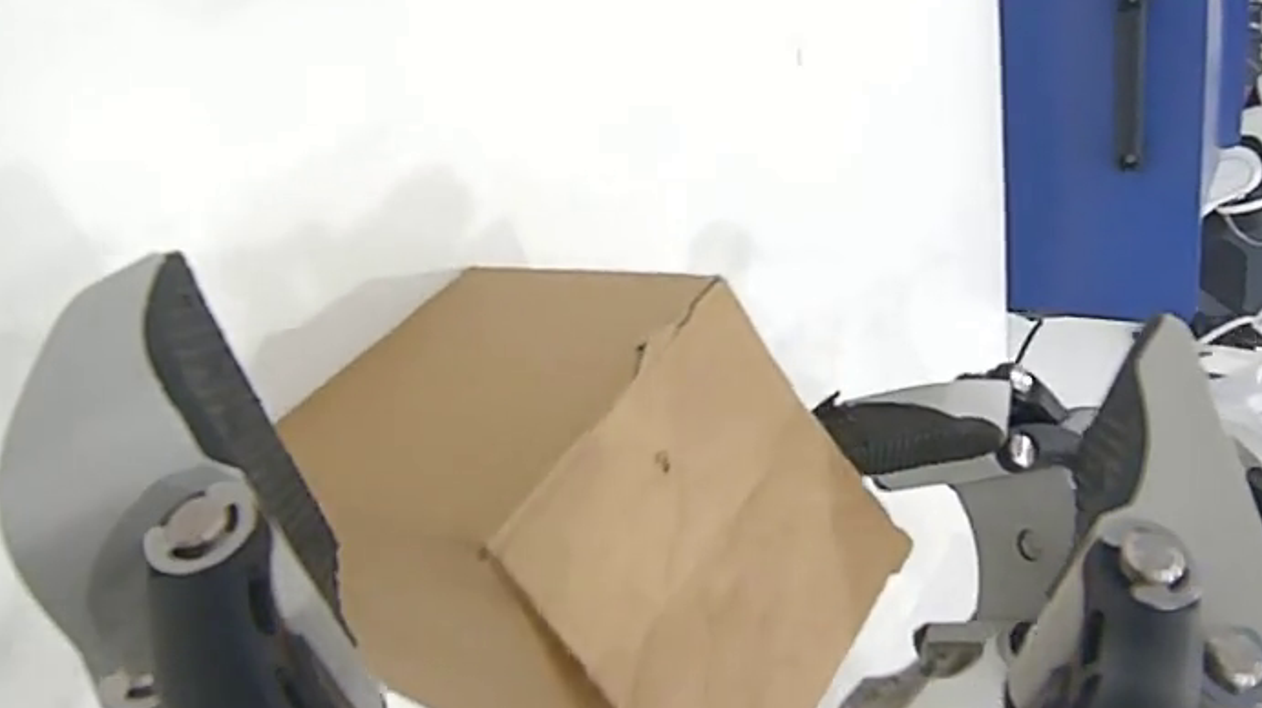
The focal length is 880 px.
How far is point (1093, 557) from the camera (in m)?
0.08
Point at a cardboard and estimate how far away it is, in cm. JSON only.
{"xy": [607, 548], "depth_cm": 15.4}
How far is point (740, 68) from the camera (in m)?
0.34
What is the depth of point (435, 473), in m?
0.16
